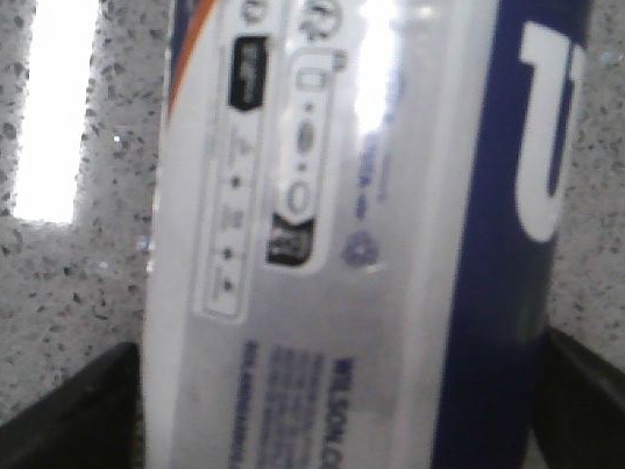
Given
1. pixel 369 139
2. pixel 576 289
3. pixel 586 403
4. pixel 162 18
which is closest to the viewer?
pixel 369 139

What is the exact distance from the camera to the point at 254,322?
0.247 ft

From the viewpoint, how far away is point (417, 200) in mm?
73

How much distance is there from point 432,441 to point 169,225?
47 mm

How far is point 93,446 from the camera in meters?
0.09

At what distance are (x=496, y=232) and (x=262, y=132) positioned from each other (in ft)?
0.11

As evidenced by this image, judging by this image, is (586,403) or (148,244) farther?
(148,244)

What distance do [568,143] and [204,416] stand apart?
0.215 ft

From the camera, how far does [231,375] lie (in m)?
0.08

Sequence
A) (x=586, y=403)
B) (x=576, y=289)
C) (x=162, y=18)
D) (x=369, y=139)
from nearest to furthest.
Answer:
(x=369, y=139), (x=586, y=403), (x=162, y=18), (x=576, y=289)

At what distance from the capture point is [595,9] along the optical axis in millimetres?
154

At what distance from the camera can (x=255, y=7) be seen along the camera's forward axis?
0.238ft

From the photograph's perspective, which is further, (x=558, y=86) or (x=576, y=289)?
(x=576, y=289)

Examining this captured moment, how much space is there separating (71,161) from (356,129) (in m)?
0.09

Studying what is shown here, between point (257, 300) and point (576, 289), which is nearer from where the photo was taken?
point (257, 300)

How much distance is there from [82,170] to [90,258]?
0.068 feet

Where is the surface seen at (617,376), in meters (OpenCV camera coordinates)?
(0.049, 0.023, 0.092)

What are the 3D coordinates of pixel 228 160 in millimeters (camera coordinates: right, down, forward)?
(-11, -10, 76)

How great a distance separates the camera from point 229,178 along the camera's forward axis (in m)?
0.08

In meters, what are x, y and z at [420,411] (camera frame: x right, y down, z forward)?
(0.014, 0.023, 0.077)

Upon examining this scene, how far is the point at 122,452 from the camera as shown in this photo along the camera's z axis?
10.4 centimetres

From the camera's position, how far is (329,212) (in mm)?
72

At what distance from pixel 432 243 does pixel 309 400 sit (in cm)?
2.6
